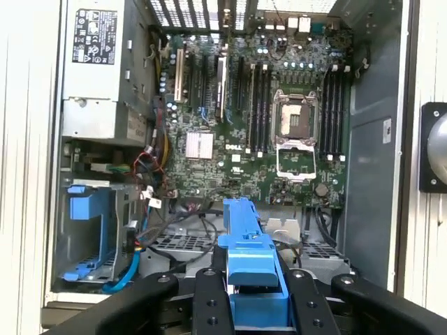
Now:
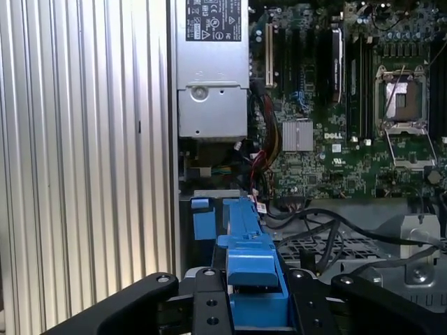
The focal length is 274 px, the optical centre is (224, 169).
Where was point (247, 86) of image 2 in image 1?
[117, 99]
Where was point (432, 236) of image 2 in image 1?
[292, 237]
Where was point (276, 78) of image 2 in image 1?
[187, 95]
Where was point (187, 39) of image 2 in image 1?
[73, 61]
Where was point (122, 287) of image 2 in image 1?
hidden
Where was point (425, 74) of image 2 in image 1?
[318, 99]
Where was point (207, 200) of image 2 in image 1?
[83, 187]
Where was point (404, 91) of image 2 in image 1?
[298, 112]
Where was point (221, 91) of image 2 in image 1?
[97, 102]
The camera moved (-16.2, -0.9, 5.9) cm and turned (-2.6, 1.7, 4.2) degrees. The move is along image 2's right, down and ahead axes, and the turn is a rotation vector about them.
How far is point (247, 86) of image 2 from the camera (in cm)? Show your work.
Match in image 1: (117, 99)
Lens distortion: small
Corrected for the turn = (117, 99) rotated by (2.6, -1.7, -4.2) degrees = (101, 93)
Disparity in x = 101 − 247 = -146 px
Pixels from centre = 101 − 224 = -123 px
Depth = (focal length × move right − pixels from centre × move ahead) / disparity = (274 × (-16.2) − (-123) × 5.9) / (-146) = (-4438.8 − (-725.7)) / (-146) = -3713.1 / (-146) = 25.4 cm
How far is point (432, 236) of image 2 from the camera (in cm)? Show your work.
Match in image 1: (292, 237)
Lens distortion: small
Corrected for the turn = (292, 237) rotated by (2.6, -1.7, -4.2) degrees = (287, 219)
Disparity in x = 287 − 432 = -145 px
Pixels from centre = 287 − 224 = 63 px
Depth = (focal length × move right − pixels from centre × move ahead) / disparity = (274 × (-16.2) − 63 × 5.9) / (-145) = (-4438.8 − 371.7) / (-145) = -4810.5 / (-145) = 33.2 cm
